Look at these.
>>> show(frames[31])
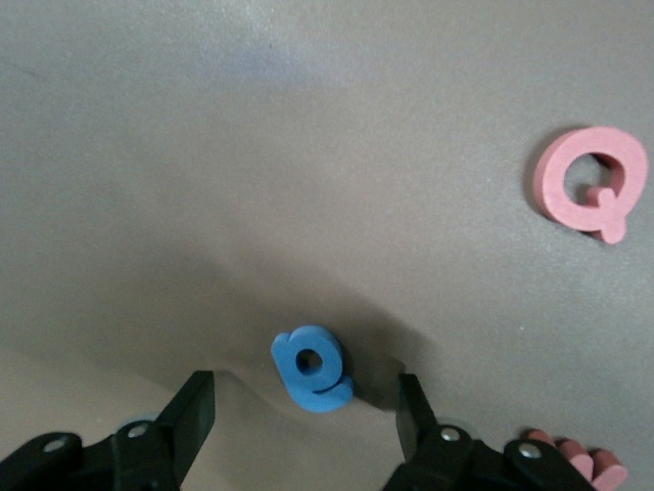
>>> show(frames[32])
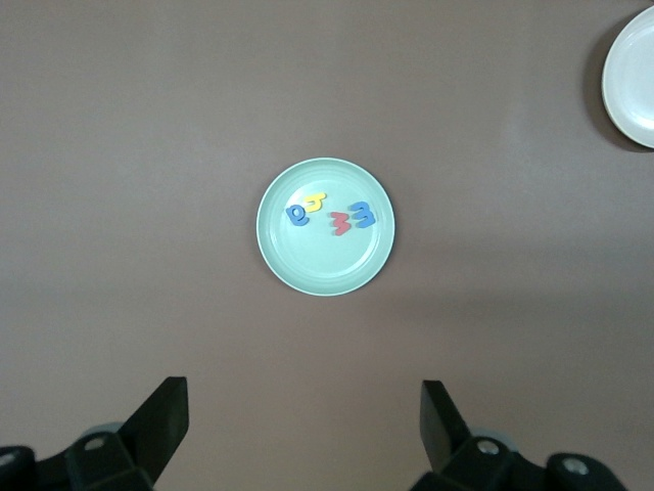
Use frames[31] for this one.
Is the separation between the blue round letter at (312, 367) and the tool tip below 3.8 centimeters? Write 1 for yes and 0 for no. 1
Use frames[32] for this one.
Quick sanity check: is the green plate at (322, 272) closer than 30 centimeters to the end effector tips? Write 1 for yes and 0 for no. 0
